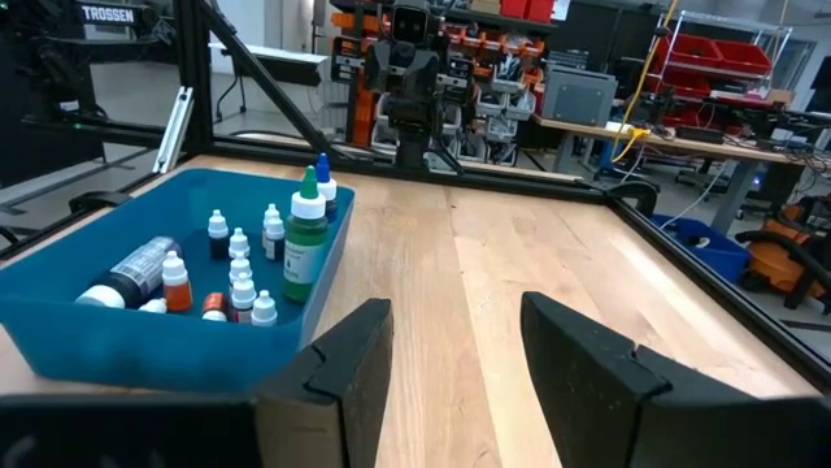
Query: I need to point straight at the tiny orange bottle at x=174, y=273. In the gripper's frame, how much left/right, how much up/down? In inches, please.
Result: Aligning the claw with the tiny orange bottle at x=174, y=273 in the gripper's frame takes 7.6 in left and 3.2 in down.
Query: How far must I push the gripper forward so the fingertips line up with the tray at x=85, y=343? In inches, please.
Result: Still 3.9 in.
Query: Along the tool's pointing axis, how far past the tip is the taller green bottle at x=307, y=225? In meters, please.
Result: Roughly 0.229 m ahead of the tips.
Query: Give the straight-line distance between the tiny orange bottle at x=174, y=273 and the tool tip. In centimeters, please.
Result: About 28.0 cm from the tiny orange bottle at x=174, y=273.
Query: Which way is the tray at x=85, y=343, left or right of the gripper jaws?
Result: That's left.
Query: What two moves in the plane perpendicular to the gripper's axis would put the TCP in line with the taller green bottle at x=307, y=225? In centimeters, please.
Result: The alignment correction needed for the taller green bottle at x=307, y=225 in the end effector's frame is 10.2 cm left and 5.7 cm down.
